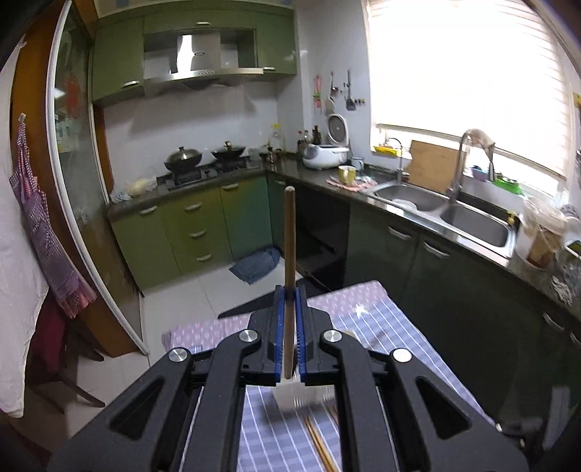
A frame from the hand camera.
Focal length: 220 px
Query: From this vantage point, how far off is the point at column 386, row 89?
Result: I'd say 117.2cm.
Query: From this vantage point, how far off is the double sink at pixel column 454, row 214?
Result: I'd say 84.3cm.
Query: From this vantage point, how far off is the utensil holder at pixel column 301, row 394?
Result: I'd say 28.7cm.
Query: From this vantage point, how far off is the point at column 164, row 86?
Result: I'd say 121.9cm.
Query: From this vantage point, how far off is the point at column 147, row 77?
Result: I'd say 127.0cm.
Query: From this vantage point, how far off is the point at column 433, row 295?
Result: I'd say 78.5cm.
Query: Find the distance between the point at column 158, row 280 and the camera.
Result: I'd estimate 159.6cm.
